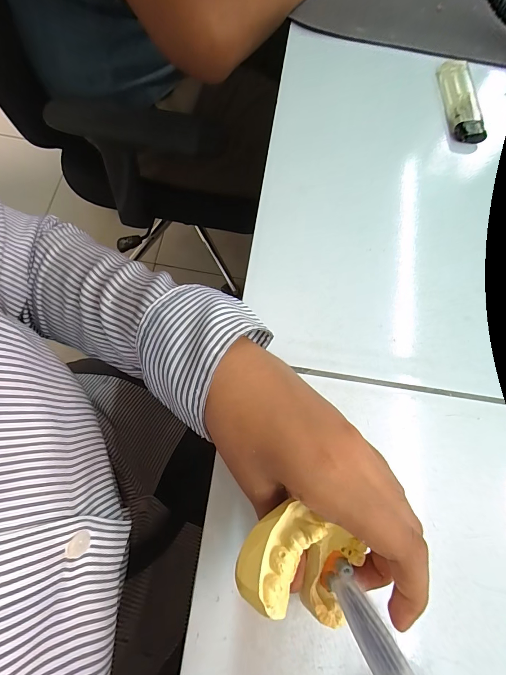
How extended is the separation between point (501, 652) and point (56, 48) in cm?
75.0

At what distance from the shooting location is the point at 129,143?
45.0cm

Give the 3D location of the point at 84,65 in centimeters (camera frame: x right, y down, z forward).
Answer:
(-24.1, -38.9, 46.3)

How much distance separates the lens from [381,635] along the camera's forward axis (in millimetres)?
120

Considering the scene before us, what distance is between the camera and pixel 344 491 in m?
0.13

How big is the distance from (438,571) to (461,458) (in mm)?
64

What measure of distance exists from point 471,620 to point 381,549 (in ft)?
0.36

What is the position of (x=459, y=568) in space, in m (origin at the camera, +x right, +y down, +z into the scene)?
(0.117, 0.131, 0.183)

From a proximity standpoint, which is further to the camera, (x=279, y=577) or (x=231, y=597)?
(x=231, y=597)

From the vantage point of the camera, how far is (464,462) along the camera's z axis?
0.657 feet

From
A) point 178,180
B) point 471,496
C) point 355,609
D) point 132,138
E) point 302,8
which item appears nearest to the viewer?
point 355,609

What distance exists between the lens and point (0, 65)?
1.417 feet

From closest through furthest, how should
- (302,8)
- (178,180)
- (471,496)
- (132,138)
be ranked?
(471,496) → (302,8) → (132,138) → (178,180)

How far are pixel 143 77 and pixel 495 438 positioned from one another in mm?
606

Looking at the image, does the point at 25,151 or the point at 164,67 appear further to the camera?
the point at 25,151

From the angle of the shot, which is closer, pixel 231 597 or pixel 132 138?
pixel 231 597

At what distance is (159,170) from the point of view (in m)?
0.61

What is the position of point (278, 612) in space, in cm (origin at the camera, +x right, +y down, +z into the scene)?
(1.0, 11.1, 13.0)

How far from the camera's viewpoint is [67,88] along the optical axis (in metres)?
0.48

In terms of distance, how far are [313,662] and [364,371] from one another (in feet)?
0.53

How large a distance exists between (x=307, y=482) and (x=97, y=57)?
0.60 m

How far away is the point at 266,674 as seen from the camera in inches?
6.61

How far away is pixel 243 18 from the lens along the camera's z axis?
0.27 meters
